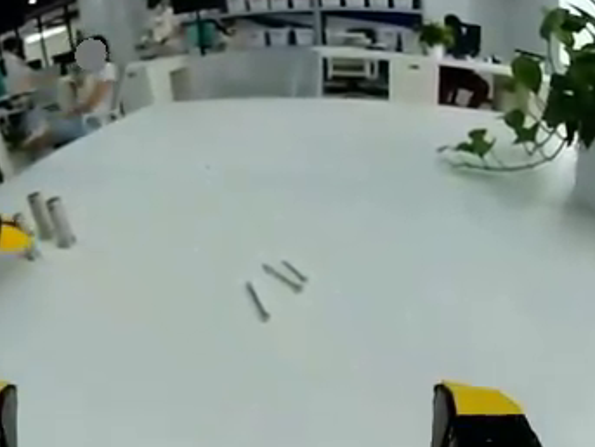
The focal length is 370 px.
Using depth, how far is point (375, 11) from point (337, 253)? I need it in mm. 5210 mm
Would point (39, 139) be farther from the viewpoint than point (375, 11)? no
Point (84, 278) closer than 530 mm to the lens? yes
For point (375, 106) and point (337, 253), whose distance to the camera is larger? point (375, 106)
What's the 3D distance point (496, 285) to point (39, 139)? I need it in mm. 2588 mm
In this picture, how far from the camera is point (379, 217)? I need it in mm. 446 mm
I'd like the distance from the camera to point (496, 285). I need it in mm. 330 mm
